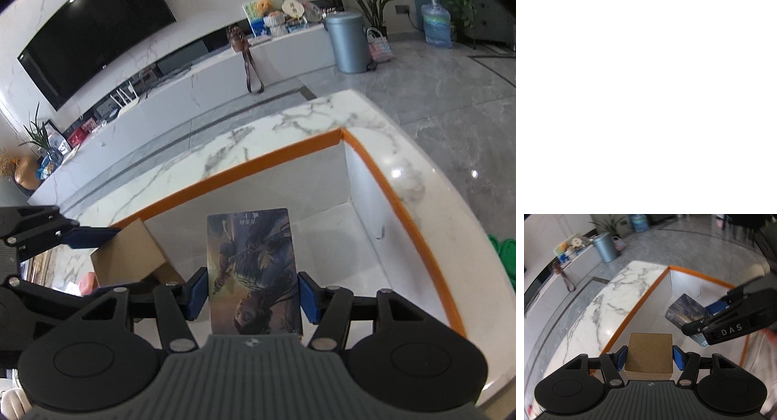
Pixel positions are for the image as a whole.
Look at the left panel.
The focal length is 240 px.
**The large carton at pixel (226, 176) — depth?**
About 0.235 m from the camera.

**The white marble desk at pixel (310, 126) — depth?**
About 0.416 m from the camera.

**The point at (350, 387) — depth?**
About 0.040 m from the camera.

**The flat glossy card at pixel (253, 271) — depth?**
About 0.133 m from the camera.

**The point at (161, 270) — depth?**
About 0.160 m from the camera.

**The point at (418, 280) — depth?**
About 0.140 m from the camera.

